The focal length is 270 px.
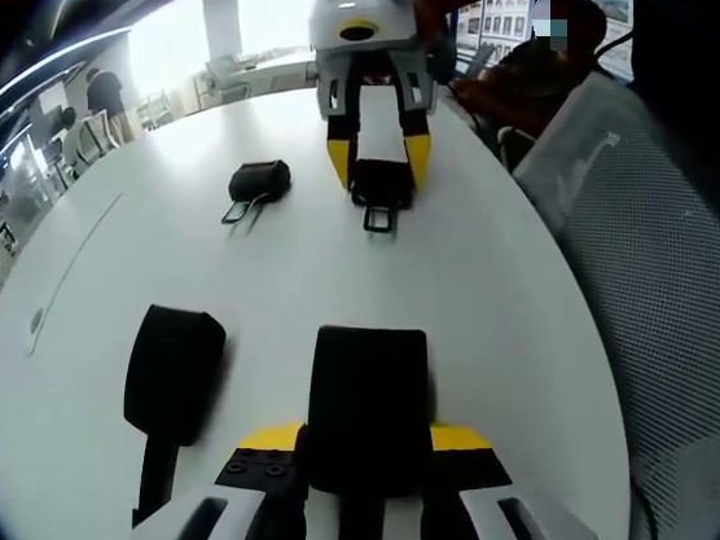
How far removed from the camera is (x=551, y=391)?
0.395 feet

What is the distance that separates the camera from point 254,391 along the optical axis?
128 mm

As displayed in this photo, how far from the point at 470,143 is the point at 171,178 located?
1.370 feet

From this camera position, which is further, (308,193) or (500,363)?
(308,193)

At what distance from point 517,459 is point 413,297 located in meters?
0.11

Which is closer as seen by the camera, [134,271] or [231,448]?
[231,448]

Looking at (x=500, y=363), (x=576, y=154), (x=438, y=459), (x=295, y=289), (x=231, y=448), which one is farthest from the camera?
(x=576, y=154)

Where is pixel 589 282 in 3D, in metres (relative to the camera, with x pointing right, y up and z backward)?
(0.205, -0.006, -0.182)

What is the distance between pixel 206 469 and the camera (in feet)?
0.32

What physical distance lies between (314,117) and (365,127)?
0.356ft

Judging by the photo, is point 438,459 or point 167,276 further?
point 167,276

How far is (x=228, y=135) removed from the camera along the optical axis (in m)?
0.39

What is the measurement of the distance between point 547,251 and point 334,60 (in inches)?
9.53

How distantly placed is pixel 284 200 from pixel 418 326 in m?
0.17

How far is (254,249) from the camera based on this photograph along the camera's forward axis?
0.20 m

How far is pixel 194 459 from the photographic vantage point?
100 millimetres

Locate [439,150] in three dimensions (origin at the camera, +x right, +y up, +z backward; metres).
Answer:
(0.097, 0.147, -0.305)

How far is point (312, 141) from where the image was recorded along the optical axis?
0.33 metres

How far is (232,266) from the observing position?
7.39 inches

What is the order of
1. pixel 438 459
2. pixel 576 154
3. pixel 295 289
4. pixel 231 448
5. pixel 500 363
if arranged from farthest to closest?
pixel 576 154
pixel 295 289
pixel 500 363
pixel 231 448
pixel 438 459

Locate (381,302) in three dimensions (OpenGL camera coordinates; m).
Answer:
(0.013, -0.020, -0.165)

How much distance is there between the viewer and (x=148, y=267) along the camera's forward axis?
0.19m

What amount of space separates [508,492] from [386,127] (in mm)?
406
